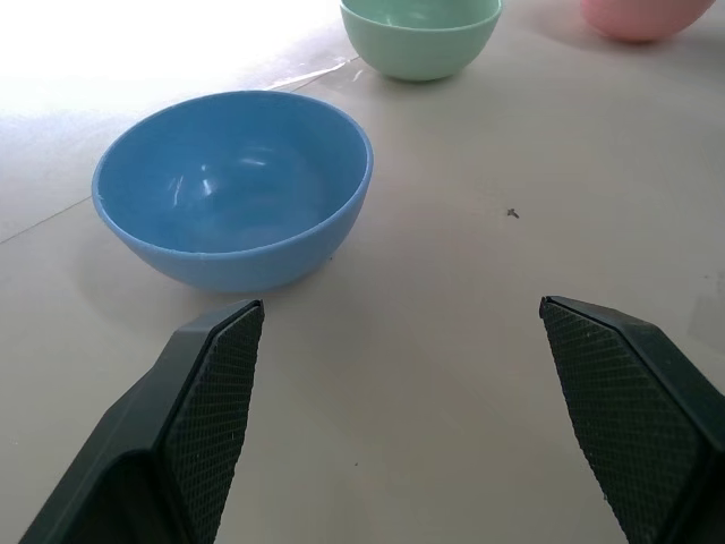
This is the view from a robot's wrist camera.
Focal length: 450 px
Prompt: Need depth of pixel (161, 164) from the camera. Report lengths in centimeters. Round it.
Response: 24 cm

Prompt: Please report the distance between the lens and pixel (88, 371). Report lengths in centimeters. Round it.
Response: 19 cm

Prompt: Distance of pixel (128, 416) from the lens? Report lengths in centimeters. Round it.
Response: 6 cm

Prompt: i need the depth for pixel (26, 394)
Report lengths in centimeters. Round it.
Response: 19 cm

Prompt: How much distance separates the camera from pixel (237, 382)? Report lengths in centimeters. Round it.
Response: 8 cm

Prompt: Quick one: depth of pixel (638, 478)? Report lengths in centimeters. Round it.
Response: 7 cm

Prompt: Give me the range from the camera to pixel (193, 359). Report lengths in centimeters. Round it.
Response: 7 cm

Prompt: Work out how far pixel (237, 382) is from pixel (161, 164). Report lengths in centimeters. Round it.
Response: 19 cm

